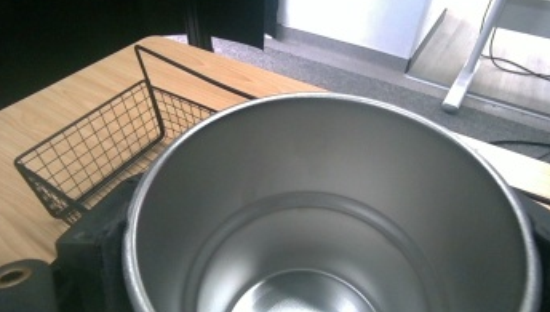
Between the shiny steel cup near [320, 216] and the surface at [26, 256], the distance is 30.7 cm.
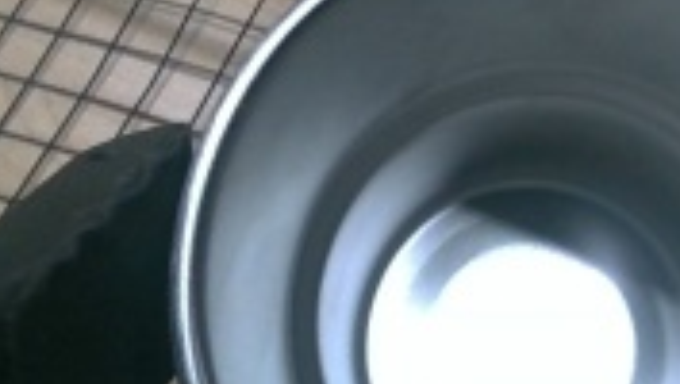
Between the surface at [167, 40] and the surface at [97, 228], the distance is 12.2 cm.
